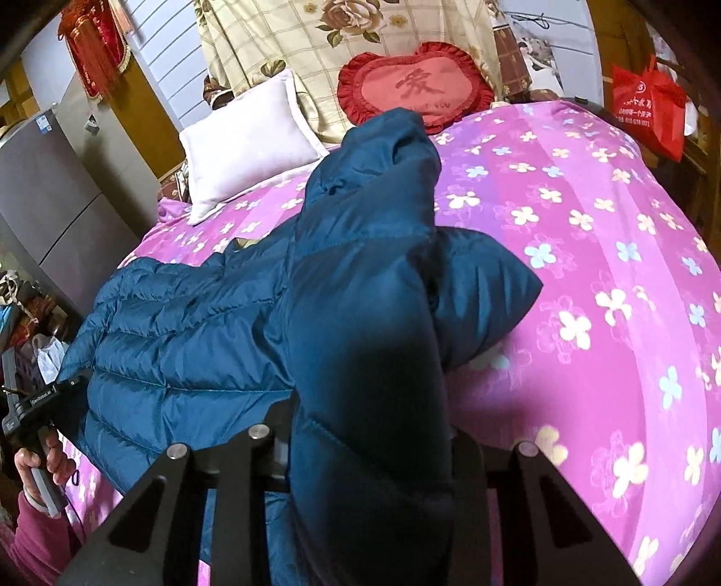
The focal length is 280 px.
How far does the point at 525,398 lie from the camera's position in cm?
16.8

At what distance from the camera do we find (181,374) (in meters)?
0.156

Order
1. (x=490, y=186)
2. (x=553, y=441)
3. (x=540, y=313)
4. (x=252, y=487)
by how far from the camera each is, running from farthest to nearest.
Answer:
(x=490, y=186)
(x=540, y=313)
(x=553, y=441)
(x=252, y=487)

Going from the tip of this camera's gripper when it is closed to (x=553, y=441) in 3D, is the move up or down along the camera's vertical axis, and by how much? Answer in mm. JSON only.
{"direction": "down", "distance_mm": 59}

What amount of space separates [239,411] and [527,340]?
0.221 meters

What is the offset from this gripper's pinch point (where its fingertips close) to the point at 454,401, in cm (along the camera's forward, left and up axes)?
(6.0, -8.0, -3.4)

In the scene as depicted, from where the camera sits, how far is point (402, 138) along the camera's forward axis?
150mm

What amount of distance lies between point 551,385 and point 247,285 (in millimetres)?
239

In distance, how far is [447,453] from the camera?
2.49 inches

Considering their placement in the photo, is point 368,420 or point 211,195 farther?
point 211,195

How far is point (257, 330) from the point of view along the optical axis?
154 millimetres

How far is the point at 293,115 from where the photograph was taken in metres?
0.610

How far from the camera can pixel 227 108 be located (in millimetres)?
615

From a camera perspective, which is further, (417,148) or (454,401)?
(454,401)

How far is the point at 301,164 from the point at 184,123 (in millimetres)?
844

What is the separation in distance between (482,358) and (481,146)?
0.438 m

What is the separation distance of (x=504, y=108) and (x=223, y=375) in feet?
2.710

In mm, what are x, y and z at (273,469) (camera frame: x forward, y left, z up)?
(66, 21, -46)

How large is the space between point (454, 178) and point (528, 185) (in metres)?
0.119

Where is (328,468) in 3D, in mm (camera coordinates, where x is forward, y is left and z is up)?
(62, 5, -41)

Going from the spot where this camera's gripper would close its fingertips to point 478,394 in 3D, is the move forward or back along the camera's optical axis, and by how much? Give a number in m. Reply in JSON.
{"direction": "forward", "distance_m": 0.056}

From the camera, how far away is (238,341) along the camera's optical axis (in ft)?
0.500

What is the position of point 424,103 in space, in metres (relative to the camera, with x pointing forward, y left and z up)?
(0.573, -0.207, 0.553)

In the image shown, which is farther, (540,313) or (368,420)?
(540,313)

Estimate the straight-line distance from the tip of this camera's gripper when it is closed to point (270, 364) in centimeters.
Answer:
4.7

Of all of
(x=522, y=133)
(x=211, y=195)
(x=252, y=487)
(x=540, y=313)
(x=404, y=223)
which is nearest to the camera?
(x=252, y=487)

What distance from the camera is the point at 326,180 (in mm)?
164
